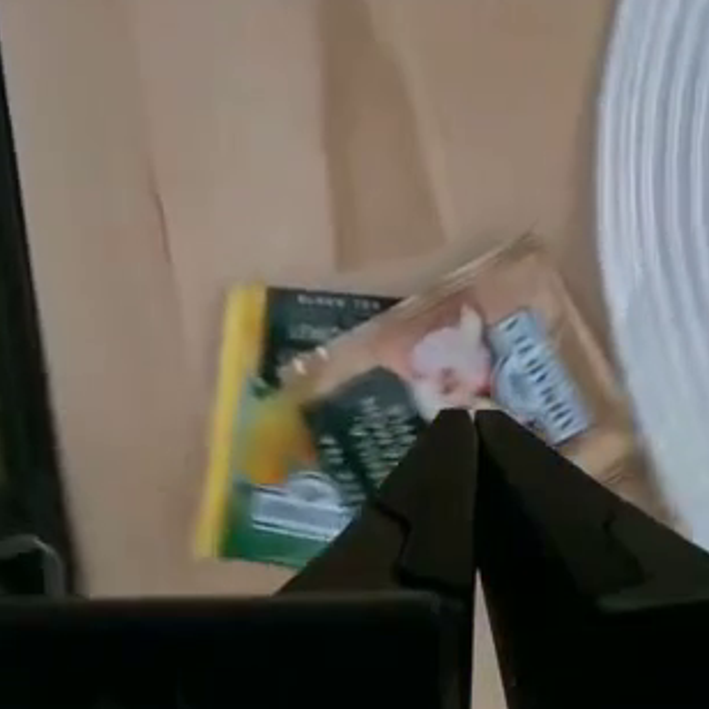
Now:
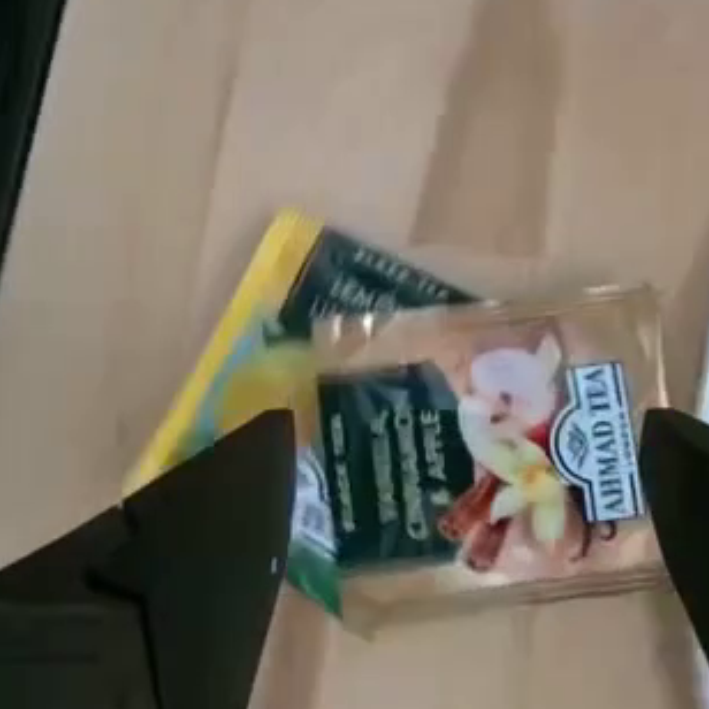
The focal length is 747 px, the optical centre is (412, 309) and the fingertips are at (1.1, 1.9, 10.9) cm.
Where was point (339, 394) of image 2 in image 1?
[320, 418]
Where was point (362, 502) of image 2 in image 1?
[369, 493]
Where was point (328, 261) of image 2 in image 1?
[279, 313]
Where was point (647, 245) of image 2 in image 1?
[529, 193]
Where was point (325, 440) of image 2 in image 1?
[321, 458]
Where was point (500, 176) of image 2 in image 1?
[391, 190]
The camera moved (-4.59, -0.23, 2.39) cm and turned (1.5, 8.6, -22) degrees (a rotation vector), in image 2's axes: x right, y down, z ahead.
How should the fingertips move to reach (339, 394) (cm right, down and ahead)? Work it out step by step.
Match in image 1: (320, 418)
Lens distortion: small
Without the rotation = (320, 418) rotated by (-1.5, -8.6, 22) degrees = (166, 376)
Disparity in x = 166 - 339 = -173 px
Pixels from centre = 166 - 412 = -246 px
Depth = (focal length · move right - pixels from centre · move ahead) / disparity = (747 · (-4.59) - (-246) · 2.39) / (-173) = (-3428.73 - (-587.94)) / (-173) = -2840.79 / (-173) = 16.4 cm
Right of the camera = (x - centre x) · depth / focal length = (339 - 412) · 16.4 / 747 = -1.6 cm
Down from the camera = (y - centre y) · depth / focal length = (394 - 309) · 16.4 / 747 = 1.9 cm
Offset = (right, down, depth) - fingertips = (-1.6, 1.9, 16.4) - (1.1, 1.9, 10.9) = (-2.7, 0.0, 5.5) cm
If I closed now, would that point be between the fingertips? no
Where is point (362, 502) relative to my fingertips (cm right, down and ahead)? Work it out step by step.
Match in image 1: (369, 493)
Lens distortion: small
Without the rotation = (369, 493) rotated by (-1.5, -8.6, 22) degrees = (184, 466)
Disparity in x = 184 - 362 = -178 px
Pixels from centre = 184 - 412 = -228 px
Depth = (focal length · move right - pixels from centre · move ahead) / disparity = (747 · (-4.59) - (-228) · 2.39) / (-178) = (-3428.73 - (-544.92)) / (-178) = -2883.81 / (-178) = 16.2 cm
Right of the camera = (x - centre x) · depth / focal length = (362 - 412) · 16.2 / 747 = -1.1 cm
Down from the camera = (y - centre y) · depth / focal length = (502 - 309) · 16.2 / 747 = 4.2 cm
Offset = (right, down, depth) - fingertips = (-1.1, 4.2, 16.2) - (1.1, 1.9, 10.9) = (-2.2, 2.3, 5.3) cm
If I closed now, would that point be between the fingertips? no
